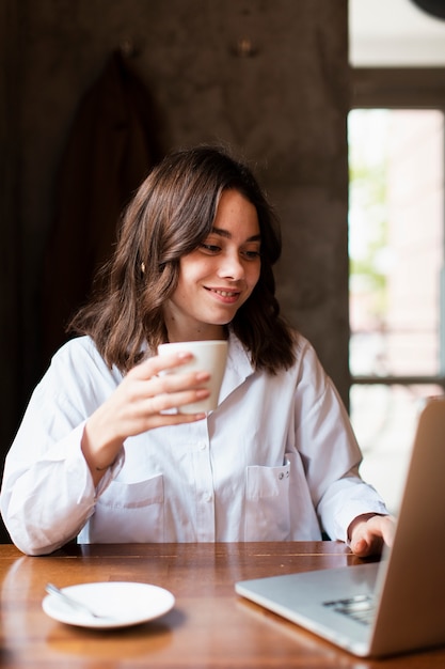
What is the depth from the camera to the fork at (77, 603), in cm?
95.5
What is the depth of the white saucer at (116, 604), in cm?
97.2
